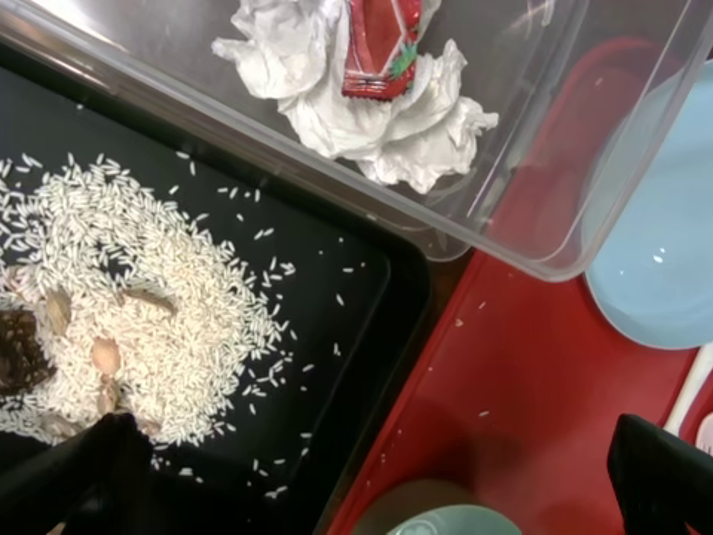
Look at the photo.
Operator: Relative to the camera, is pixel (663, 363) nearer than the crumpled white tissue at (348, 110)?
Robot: no
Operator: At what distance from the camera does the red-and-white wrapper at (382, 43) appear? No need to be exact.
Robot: 210 millimeters
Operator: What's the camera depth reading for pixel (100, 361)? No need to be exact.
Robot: 246 millimeters
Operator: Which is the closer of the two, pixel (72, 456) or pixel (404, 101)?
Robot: pixel (72, 456)
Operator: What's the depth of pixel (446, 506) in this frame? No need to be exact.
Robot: 262 millimeters
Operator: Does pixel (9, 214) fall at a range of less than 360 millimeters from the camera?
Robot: yes
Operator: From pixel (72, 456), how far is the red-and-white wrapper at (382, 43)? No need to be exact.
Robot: 192 millimeters
